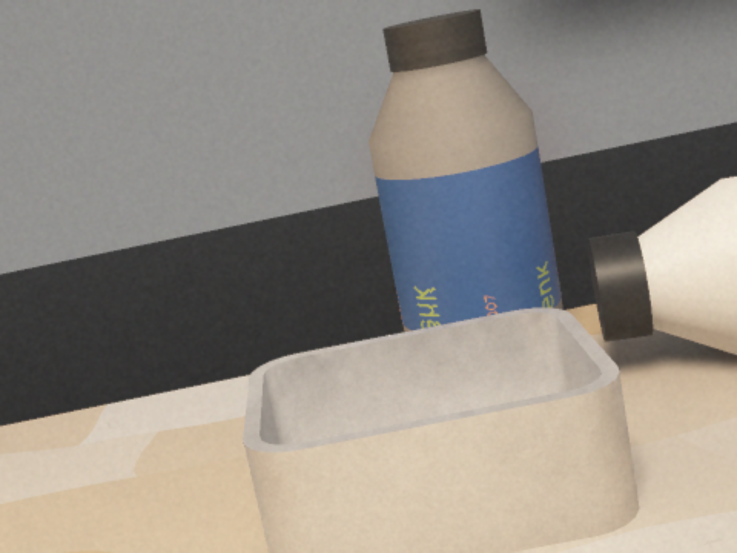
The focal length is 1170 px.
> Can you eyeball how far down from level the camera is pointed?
Around 14°.
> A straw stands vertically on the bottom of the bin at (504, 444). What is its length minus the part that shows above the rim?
Around 1.1 inches.
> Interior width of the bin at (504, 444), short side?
Around 2.4 inches.
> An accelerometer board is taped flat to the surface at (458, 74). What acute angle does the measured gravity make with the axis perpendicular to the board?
Around 59°.
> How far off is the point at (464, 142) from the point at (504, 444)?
Around 4.7 inches.
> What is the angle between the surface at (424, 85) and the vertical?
Around 31°.
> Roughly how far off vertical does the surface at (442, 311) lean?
Around 0°.
